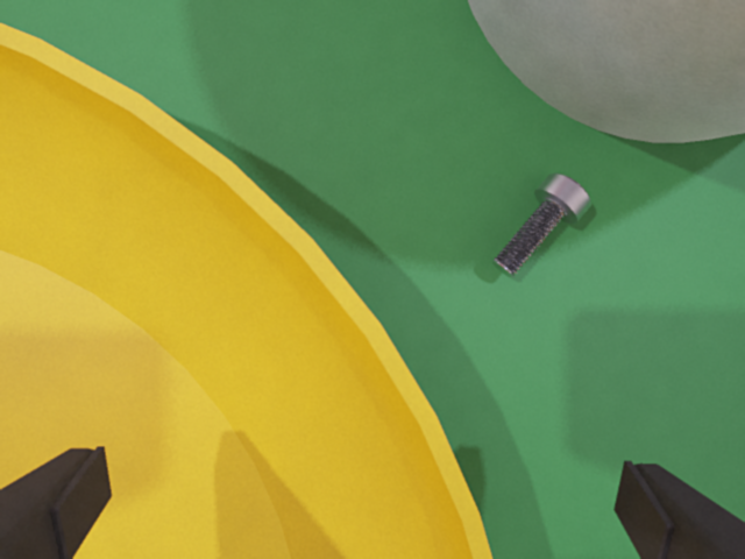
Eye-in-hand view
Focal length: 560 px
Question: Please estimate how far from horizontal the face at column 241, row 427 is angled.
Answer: 28 deg

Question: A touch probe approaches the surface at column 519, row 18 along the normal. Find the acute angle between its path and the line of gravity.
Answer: 84 deg

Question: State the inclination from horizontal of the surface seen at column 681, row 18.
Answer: 86 deg

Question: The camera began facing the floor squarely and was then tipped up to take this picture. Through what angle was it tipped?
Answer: 3 deg

